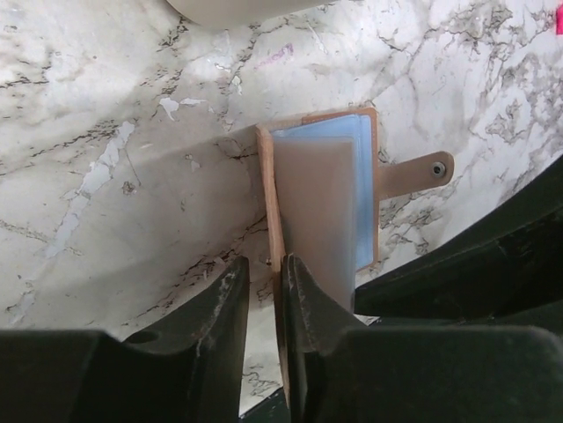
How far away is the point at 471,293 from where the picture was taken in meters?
0.155

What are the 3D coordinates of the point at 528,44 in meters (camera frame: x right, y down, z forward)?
(0.236, -0.159, 0.359)

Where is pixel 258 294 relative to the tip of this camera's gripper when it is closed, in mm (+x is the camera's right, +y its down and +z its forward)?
(-8, 25, 62)

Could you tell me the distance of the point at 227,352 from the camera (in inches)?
3.06

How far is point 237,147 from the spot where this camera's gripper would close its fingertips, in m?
0.065

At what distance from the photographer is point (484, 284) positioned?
153 mm

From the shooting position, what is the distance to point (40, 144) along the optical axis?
0.135 m

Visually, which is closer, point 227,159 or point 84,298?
point 84,298

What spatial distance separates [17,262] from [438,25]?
0.285m

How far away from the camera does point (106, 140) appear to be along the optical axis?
14.9cm

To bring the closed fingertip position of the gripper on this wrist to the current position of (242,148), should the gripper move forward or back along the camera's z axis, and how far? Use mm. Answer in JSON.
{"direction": "forward", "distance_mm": 38}

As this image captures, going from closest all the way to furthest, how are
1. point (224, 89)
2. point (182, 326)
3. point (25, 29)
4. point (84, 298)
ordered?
point (182, 326), point (25, 29), point (84, 298), point (224, 89)

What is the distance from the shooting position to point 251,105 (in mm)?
185

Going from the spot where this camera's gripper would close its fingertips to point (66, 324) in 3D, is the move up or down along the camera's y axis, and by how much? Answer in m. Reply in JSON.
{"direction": "down", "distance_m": 0.025}

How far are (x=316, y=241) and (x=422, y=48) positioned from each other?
0.613 feet

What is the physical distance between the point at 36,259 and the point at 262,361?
0.442 ft

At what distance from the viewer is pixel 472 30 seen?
29.4cm

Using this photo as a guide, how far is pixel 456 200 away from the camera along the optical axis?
0.329m

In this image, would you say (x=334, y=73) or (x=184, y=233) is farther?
(x=334, y=73)

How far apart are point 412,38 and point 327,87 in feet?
0.277

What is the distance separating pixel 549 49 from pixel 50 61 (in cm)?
45.7

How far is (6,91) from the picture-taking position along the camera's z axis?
4.99 inches

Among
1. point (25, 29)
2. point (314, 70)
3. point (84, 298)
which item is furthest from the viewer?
point (314, 70)

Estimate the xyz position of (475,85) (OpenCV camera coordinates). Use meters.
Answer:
(0.161, -0.104, 0.312)

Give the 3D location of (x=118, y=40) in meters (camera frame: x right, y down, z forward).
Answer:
(-0.062, -0.065, 0.144)

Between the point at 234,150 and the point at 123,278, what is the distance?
7.6 cm
